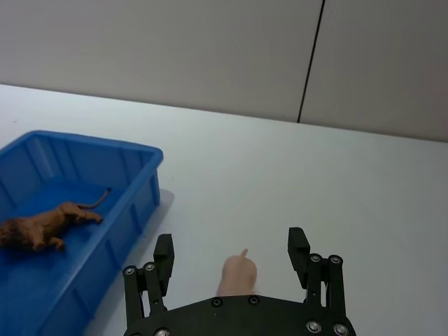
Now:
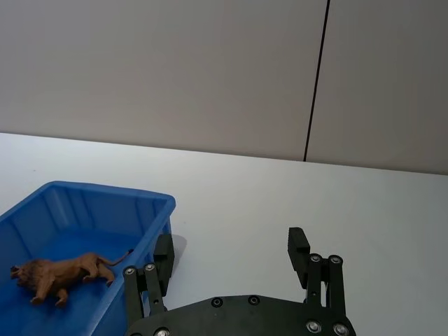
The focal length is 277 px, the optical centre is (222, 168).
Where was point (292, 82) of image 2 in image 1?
[290, 36]
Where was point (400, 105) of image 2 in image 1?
[401, 66]
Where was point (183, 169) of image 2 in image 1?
[172, 125]
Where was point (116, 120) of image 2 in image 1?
[103, 71]
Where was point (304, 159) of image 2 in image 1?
[298, 120]
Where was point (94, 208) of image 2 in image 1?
[79, 159]
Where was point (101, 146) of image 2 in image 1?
[88, 98]
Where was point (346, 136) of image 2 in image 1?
[342, 98]
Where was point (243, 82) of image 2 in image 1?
[238, 34]
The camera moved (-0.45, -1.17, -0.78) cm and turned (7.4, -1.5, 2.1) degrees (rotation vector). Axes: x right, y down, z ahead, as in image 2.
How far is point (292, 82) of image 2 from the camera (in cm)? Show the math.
Same point in image 1: (290, 36)
Lens distortion: small
With the camera's turn undone = (290, 36) rotated by (-7.4, 1.5, -2.1) degrees = (290, 75)
Parallax in y = 75 - 82 = -7 px, too small to triangulate
Estimated depth ≈ 47.5 cm
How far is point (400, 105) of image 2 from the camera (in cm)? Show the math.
Same point in image 1: (401, 66)
Lens distortion: small
With the camera's turn undone = (401, 66) rotated by (-7.4, 1.5, -2.1) degrees = (401, 97)
Parallax in y = 97 - 105 = -8 px, too small to triangulate
Estimated depth ≈ 45.0 cm
